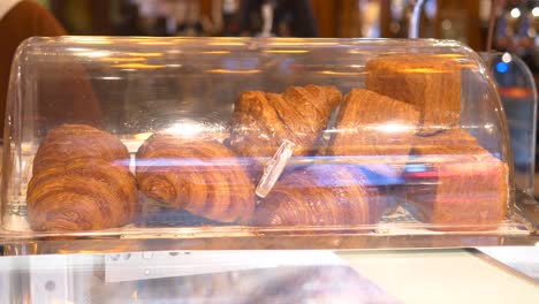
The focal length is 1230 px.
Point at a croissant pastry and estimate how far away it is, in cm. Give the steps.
Location: (319, 198)
Opposite edges: (257, 207), (377, 191)
Size in pixels = √((377 - 257)² + (207 - 191)²) = 121 px
Actual size ≈ 12.5 cm
Distance from the camera = focal length · actual size / size in pixels = 1230 · 12.5 / 121 = 127.1 cm
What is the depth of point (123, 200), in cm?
123.8
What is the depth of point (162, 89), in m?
1.40
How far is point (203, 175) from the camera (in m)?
1.26
